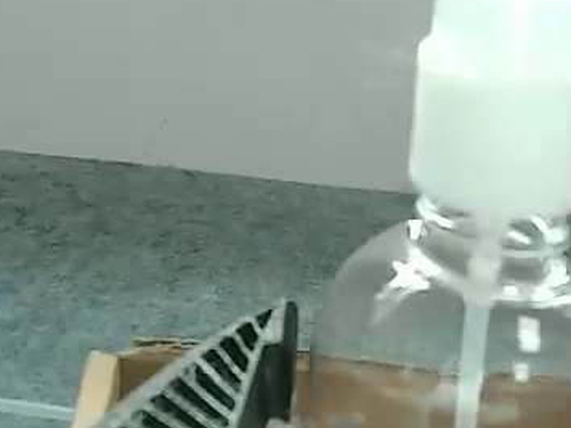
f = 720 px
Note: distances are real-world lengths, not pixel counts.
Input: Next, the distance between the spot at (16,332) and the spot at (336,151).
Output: ~19.3 centimeters.
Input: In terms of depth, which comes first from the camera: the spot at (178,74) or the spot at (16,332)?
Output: The spot at (16,332).
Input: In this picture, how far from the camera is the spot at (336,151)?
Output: ~37.2 centimeters.
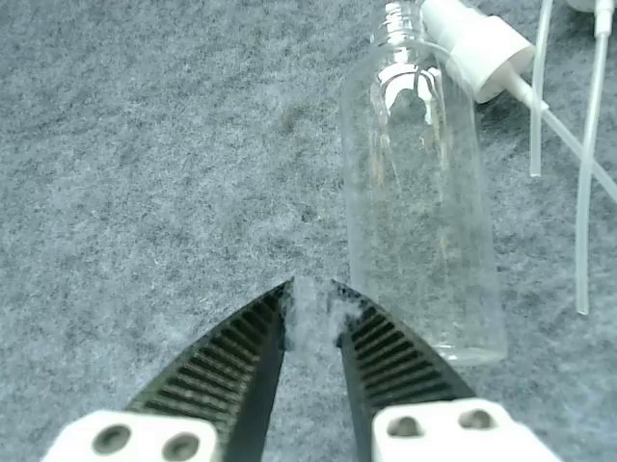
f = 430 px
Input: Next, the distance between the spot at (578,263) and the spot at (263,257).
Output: ~10.5 centimeters.
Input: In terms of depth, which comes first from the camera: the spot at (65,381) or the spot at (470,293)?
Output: The spot at (470,293).
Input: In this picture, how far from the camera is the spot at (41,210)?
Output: ~19.2 centimeters.
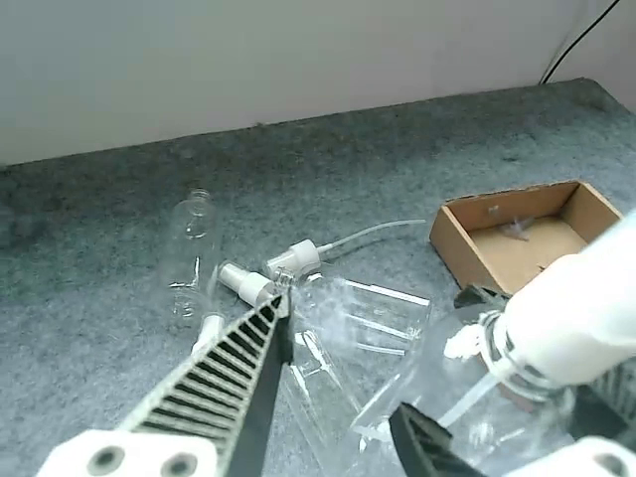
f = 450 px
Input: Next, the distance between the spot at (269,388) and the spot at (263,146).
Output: ~37.4 centimeters.
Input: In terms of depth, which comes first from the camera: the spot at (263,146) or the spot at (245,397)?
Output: The spot at (245,397).
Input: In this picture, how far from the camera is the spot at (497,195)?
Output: ~37.5 centimeters.
